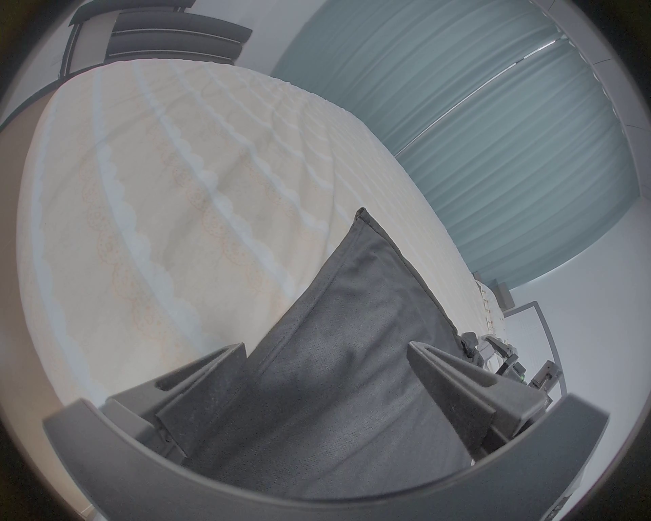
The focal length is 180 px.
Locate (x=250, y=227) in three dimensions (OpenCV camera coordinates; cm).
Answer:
(-6.5, -2.9, 14.7)

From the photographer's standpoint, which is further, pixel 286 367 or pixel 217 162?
pixel 217 162

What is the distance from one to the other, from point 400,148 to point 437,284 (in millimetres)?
1324

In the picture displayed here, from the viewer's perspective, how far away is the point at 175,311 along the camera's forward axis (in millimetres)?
86

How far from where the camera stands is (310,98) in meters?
0.506

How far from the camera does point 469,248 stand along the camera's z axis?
1.328 m

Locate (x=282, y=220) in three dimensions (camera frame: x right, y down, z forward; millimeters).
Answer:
(-43, -41, 174)

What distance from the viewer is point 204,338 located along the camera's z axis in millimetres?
92

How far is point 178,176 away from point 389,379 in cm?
28.3

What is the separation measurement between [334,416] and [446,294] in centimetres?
45.8

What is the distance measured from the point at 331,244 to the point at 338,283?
5.0 centimetres

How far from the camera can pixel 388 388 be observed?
0.153 m

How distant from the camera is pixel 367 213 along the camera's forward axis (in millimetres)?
294

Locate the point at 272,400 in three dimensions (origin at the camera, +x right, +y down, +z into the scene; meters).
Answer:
(-0.034, 0.090, 0.093)

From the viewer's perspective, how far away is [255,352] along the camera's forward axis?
0.349 ft

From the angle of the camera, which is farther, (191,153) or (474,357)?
(474,357)

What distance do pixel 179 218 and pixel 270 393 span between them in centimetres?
14.0

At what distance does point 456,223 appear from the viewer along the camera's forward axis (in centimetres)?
128.6

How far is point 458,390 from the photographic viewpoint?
1.77 inches

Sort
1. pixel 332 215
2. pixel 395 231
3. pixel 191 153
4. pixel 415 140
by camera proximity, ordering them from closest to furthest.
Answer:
pixel 191 153 → pixel 332 215 → pixel 395 231 → pixel 415 140

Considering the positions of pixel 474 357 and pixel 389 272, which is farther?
pixel 474 357

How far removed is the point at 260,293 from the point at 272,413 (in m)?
0.085

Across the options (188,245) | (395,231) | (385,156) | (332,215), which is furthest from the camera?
(385,156)
